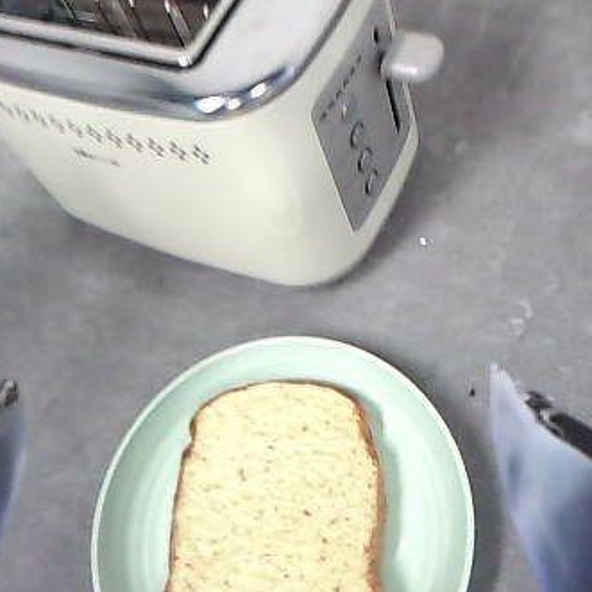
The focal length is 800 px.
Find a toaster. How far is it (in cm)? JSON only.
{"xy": [222, 120], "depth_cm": 36.5}
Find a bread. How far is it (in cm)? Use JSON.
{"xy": [278, 505], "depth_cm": 41.5}
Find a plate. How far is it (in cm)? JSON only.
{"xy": [430, 528], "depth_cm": 40.4}
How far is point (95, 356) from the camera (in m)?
0.53
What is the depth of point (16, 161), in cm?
65.5
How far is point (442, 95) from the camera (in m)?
0.56
